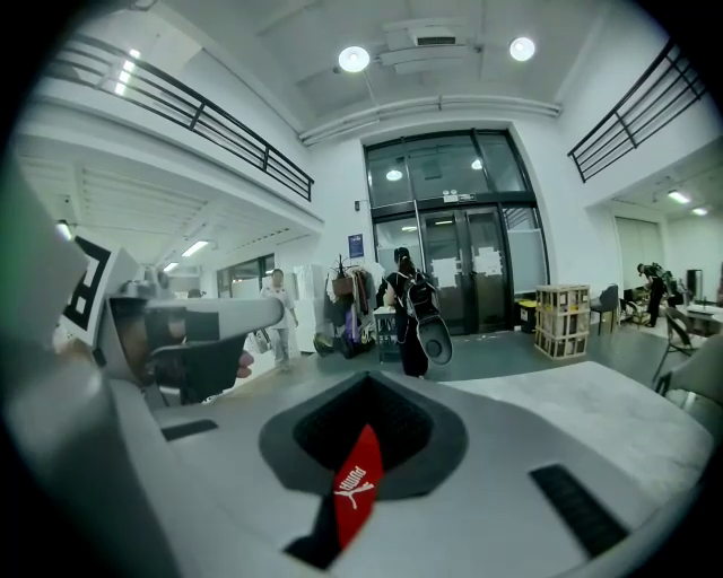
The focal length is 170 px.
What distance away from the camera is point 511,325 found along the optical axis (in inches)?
104.46

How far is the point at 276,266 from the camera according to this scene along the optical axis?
383.1 cm

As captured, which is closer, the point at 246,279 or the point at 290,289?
the point at 290,289

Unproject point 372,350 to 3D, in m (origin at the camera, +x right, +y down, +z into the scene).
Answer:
(0.082, 1.084, 2.875)

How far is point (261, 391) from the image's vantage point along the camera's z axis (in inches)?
72.47

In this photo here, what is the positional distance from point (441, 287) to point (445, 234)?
1.029 meters

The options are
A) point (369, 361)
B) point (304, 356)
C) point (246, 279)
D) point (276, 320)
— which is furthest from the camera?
point (246, 279)

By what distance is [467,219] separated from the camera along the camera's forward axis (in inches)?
114.29

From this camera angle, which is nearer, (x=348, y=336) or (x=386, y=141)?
(x=348, y=336)

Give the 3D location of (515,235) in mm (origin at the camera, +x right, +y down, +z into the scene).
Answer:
(2890, -1037, 2643)

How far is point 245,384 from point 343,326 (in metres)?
1.800

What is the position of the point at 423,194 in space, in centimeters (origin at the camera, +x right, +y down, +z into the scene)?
(113.4, -191.8, 315.3)

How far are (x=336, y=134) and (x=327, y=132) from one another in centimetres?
22.3

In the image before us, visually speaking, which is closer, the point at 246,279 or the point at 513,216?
the point at 513,216

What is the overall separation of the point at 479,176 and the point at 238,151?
14.185 feet

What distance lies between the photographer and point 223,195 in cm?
150.9

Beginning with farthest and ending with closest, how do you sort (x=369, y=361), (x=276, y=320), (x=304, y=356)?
1. (x=304, y=356)
2. (x=369, y=361)
3. (x=276, y=320)

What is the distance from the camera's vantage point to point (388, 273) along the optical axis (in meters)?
3.426

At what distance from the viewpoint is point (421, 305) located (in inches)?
61.56

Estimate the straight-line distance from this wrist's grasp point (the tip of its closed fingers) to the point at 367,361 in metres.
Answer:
2.585

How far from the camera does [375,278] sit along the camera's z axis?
2953mm

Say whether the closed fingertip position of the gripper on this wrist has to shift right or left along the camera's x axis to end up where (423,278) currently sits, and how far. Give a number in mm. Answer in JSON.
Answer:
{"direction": "right", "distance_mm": 532}

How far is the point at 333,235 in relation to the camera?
3.350 metres

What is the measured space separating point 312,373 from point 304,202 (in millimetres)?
2818

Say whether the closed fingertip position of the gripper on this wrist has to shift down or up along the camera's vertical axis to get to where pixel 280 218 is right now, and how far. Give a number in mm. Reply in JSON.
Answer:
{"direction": "up", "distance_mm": 1169}

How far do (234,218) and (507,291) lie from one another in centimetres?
522.7

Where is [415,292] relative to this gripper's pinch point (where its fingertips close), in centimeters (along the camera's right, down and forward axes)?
(44.5, -1.1, 143.2)
